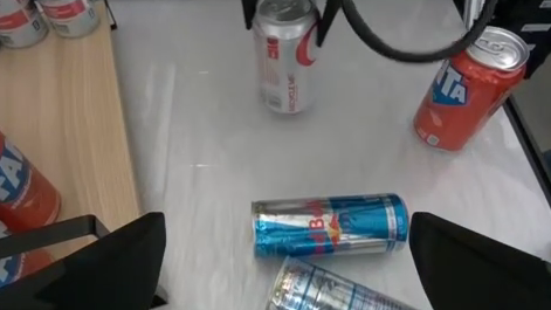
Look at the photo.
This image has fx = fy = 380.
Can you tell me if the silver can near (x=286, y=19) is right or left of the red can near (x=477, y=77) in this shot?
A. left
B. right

A

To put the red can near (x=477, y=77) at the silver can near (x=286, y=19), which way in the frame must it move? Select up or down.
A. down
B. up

B

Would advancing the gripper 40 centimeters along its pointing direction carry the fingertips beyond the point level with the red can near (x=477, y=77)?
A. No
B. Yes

B

